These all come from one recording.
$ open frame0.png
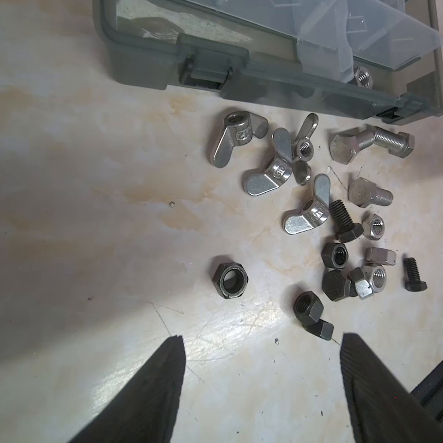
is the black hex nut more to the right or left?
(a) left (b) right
(b)

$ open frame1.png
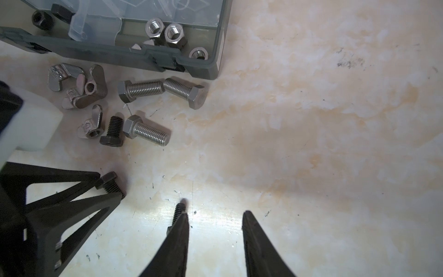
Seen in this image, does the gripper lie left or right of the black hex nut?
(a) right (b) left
(a)

